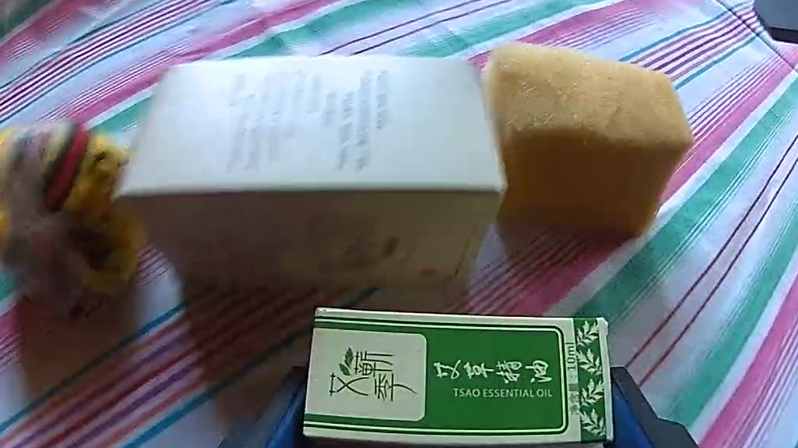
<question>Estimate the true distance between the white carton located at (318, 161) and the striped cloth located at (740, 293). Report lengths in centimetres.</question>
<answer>16.7 cm or so.</answer>
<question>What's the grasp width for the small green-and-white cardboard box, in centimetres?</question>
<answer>About 2.9 cm, judging by the image.</answer>
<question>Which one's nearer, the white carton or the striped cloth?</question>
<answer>The white carton.</answer>
